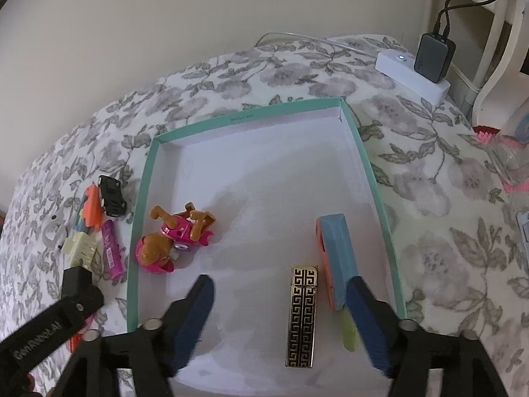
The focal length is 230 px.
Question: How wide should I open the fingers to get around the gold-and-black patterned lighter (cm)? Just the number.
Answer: 2

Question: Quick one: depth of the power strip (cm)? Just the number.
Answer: 25

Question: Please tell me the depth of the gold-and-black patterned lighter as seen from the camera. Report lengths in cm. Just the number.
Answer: 16

